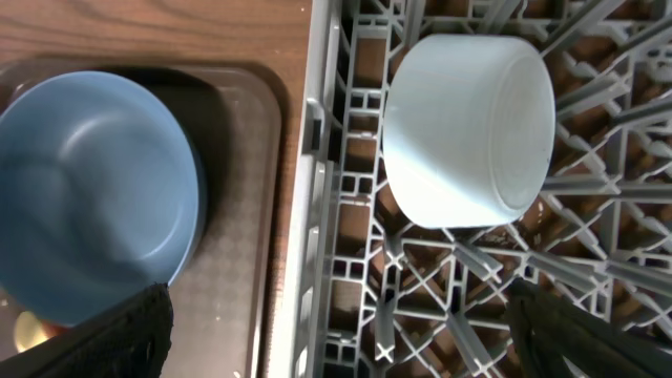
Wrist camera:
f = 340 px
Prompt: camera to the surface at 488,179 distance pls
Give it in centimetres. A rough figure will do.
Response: Roughly 17 centimetres.

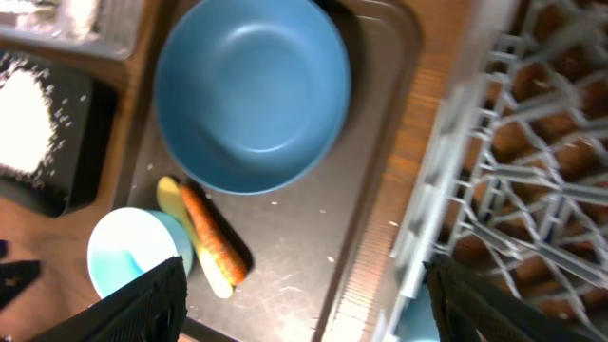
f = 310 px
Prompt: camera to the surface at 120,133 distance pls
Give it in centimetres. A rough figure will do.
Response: Roughly 39 centimetres.

